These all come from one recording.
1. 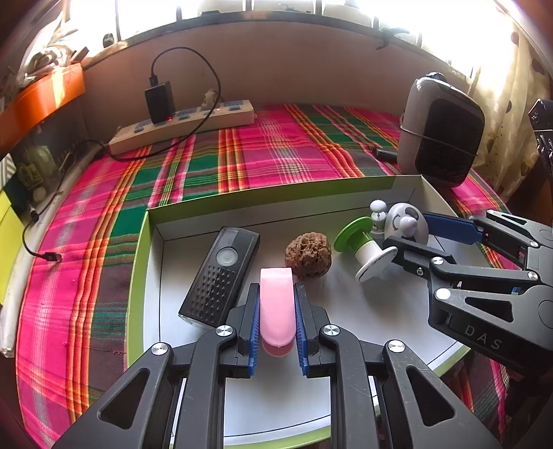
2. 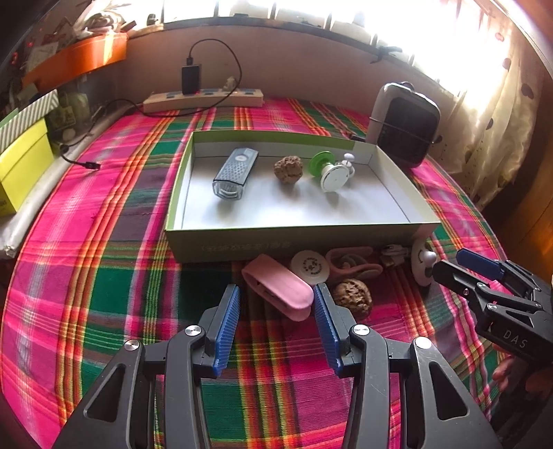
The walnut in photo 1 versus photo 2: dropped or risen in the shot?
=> dropped
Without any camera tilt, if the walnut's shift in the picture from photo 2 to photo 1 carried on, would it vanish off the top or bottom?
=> bottom
